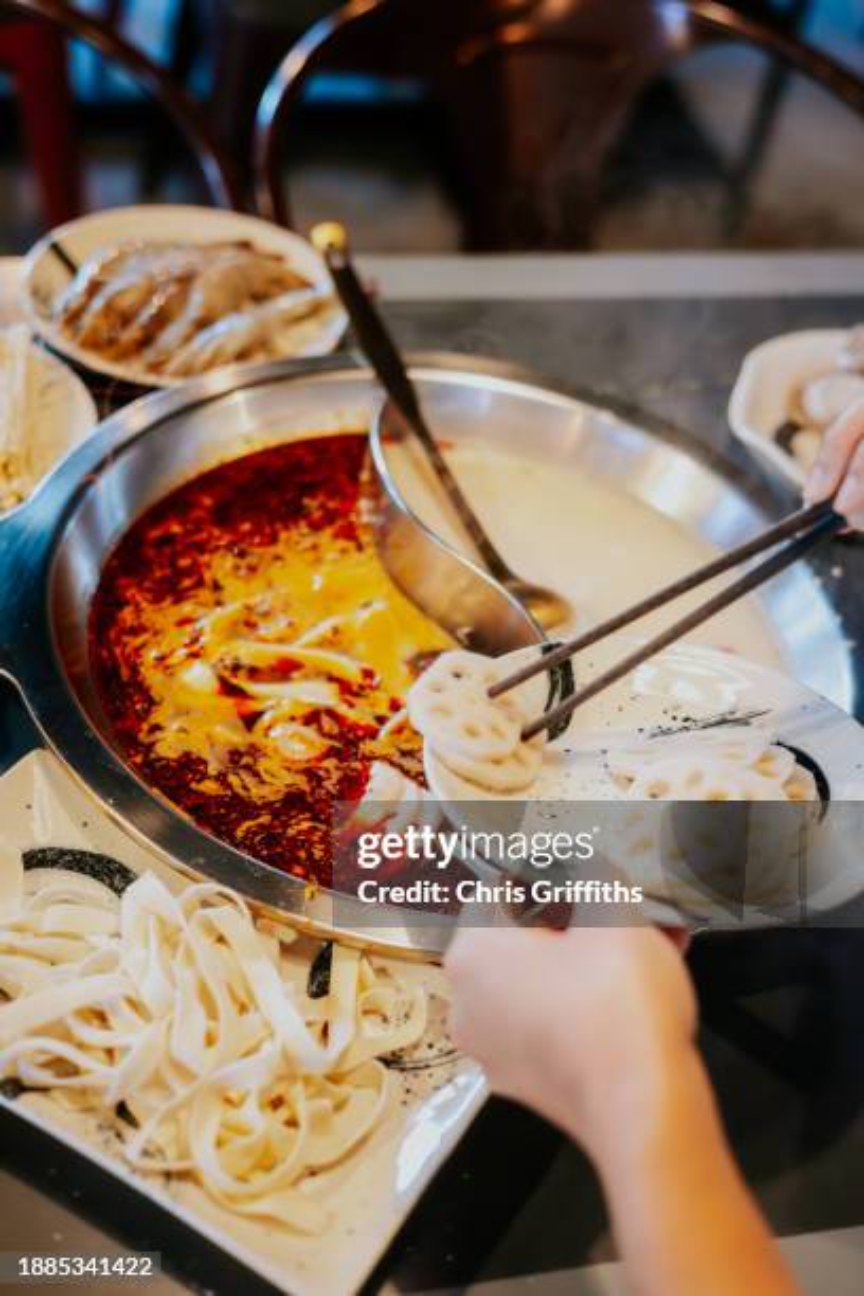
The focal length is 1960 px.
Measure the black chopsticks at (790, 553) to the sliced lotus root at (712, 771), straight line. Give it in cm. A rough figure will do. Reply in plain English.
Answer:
Straight-line distance, the black chopsticks at (790, 553) to the sliced lotus root at (712, 771): 12 cm.
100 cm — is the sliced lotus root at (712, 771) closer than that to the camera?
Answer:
yes
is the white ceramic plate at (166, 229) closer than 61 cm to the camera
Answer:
no
